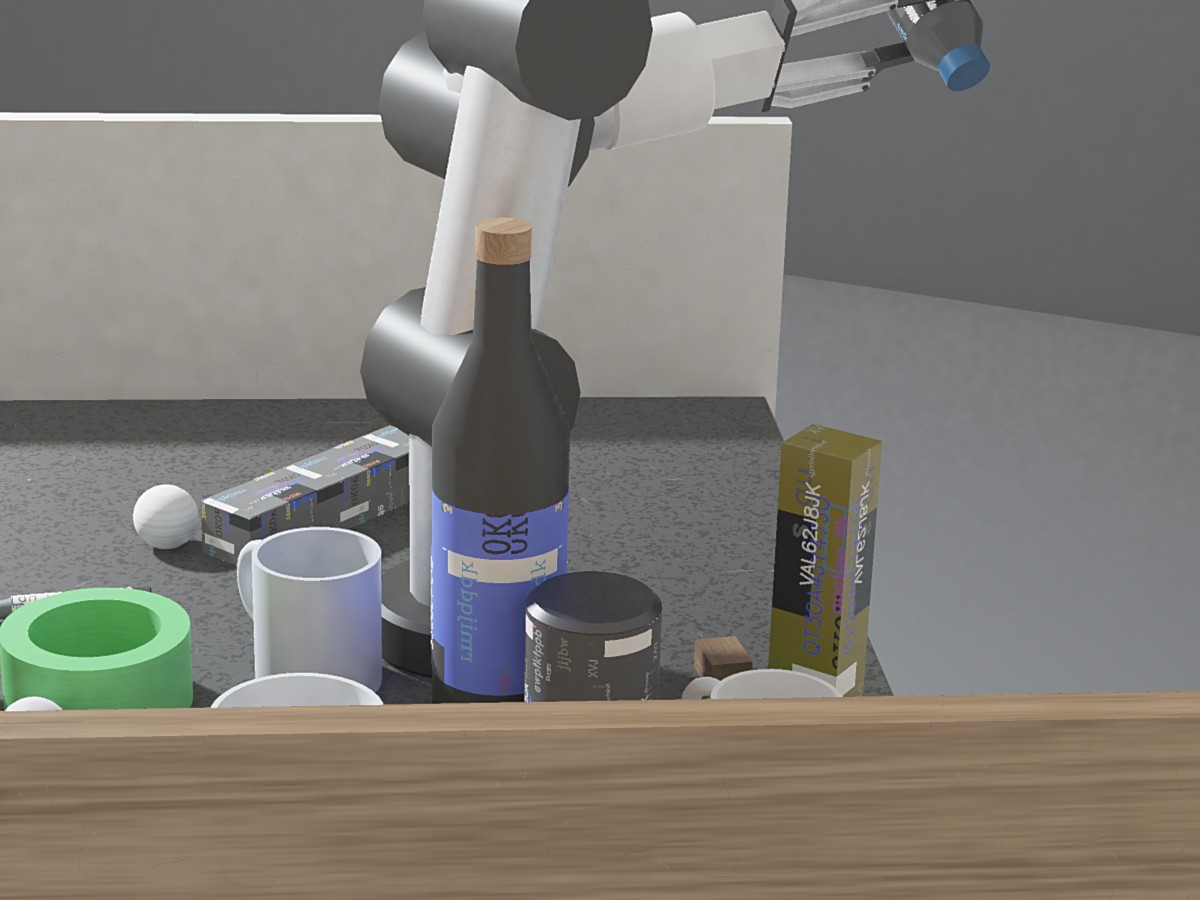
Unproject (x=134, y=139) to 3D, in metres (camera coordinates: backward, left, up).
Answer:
(-1.785, 0.350, 0.233)

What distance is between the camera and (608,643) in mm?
1255

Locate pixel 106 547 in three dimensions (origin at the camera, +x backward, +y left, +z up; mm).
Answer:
(-1591, 331, -65)

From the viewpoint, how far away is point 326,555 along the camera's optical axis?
1429 mm

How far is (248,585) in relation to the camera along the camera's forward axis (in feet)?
4.747

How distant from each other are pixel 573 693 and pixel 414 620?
185mm

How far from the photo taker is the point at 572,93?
52.28 inches

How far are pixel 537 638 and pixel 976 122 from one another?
3.092 m

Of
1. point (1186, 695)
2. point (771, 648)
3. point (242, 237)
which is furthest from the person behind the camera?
point (242, 237)

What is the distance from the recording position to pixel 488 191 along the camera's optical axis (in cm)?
135.0

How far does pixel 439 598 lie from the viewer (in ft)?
4.340

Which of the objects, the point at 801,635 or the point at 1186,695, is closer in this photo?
the point at 1186,695

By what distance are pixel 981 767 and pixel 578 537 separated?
0.799 metres

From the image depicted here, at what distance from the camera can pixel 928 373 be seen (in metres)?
3.959

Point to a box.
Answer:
(311, 494)

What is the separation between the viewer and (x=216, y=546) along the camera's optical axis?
1.575 meters

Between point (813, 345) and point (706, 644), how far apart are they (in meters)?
2.669

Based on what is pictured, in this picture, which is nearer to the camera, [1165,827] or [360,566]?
[1165,827]
